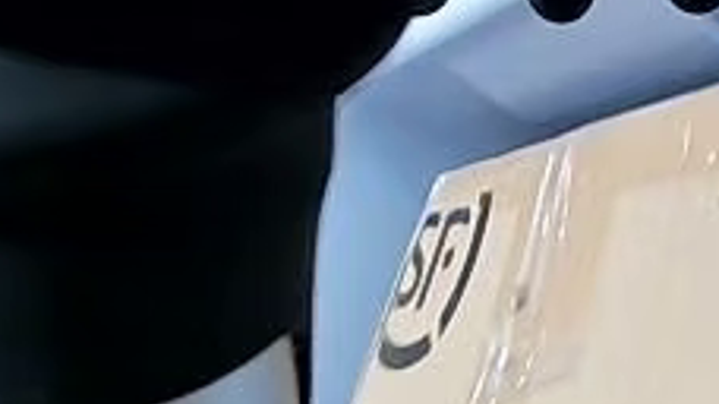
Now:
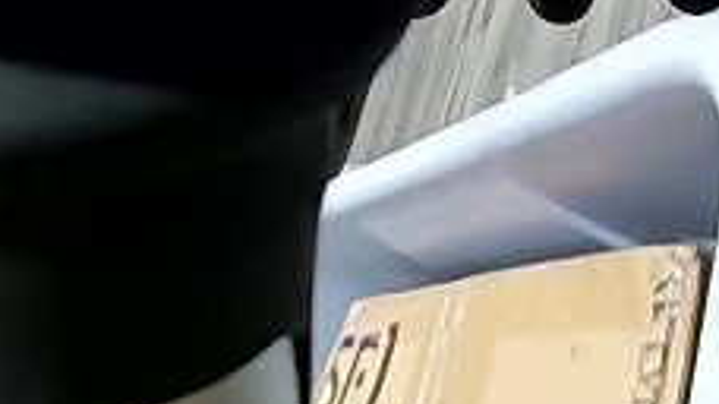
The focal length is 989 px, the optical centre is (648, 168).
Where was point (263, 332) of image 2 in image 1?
on the gripper
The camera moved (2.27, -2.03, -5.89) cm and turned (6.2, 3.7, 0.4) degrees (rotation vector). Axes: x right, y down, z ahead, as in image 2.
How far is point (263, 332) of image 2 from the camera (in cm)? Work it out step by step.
Same point in image 1: it moves with the camera, so can't triangulate
Estimated depth ≈ 6.2 cm
